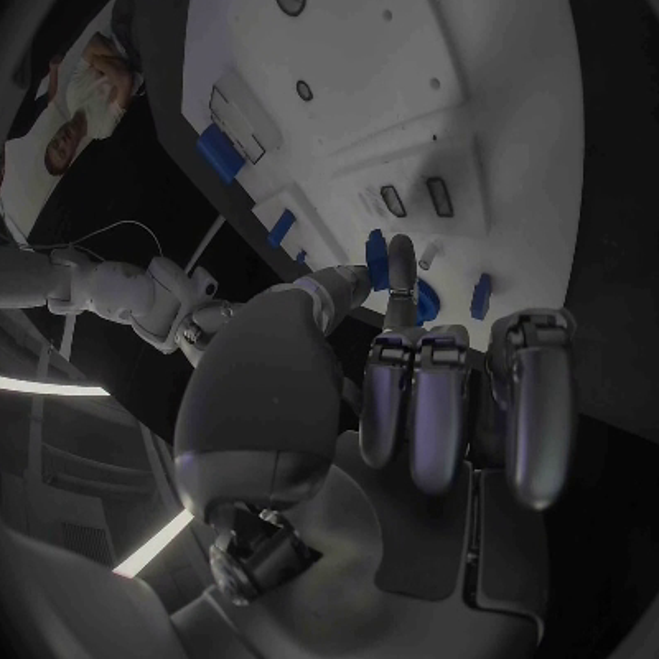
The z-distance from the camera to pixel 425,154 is 9.6 cm.
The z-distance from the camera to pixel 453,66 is 5.5 cm.
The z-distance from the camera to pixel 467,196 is 9.8 cm.
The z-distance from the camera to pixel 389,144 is 11.5 cm.
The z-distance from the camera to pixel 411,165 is 10.8 cm.
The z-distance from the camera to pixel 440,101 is 6.9 cm.
